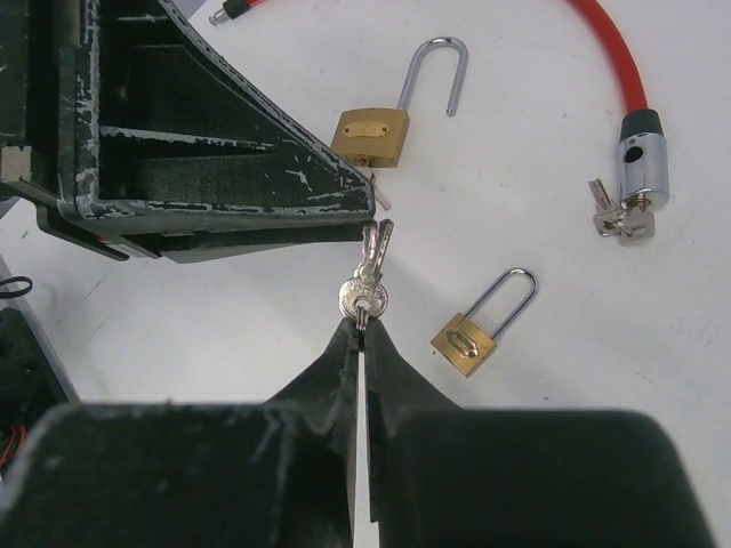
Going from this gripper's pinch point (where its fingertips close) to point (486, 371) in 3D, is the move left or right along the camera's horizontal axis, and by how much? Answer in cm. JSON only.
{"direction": "right", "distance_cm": 7.1}

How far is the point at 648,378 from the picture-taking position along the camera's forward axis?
230 mm

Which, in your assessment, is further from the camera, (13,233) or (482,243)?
(13,233)

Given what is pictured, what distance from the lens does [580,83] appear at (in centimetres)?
31.1

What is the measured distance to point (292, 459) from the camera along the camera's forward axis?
0.113 feet

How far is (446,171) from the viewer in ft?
1.054

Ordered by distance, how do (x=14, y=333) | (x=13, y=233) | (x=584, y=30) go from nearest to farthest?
(x=584, y=30) → (x=14, y=333) → (x=13, y=233)

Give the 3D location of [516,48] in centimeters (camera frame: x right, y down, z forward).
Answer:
(11.6, -17.8, 34.2)

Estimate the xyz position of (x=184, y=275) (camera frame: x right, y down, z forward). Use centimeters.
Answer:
(-15.3, -0.1, 37.1)

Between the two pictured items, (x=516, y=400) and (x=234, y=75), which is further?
(x=516, y=400)

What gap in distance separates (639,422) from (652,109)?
323 millimetres

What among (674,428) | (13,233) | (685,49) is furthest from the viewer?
(13,233)

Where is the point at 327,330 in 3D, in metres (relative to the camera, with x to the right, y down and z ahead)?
(-0.027, 0.037, 0.305)

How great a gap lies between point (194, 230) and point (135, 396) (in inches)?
10.33

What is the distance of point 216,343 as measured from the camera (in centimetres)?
33.4

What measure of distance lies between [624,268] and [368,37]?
0.989ft

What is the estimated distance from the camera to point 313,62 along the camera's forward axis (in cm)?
41.8

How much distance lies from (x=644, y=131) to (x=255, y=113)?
23.2 cm

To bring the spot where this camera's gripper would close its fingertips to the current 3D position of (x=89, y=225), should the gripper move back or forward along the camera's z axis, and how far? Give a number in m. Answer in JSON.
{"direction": "back", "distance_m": 0.029}

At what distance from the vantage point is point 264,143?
0.137 meters

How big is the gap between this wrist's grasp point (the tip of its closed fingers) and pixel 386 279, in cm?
15.7

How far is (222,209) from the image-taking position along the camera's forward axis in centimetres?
12.9

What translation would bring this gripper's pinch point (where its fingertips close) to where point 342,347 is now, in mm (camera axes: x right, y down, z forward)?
(-5, 0, -36)

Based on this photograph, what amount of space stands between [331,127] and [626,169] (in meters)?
0.227

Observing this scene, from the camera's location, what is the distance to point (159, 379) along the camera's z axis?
0.339 meters

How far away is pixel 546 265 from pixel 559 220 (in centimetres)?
3.1

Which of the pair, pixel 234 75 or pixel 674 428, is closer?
pixel 234 75
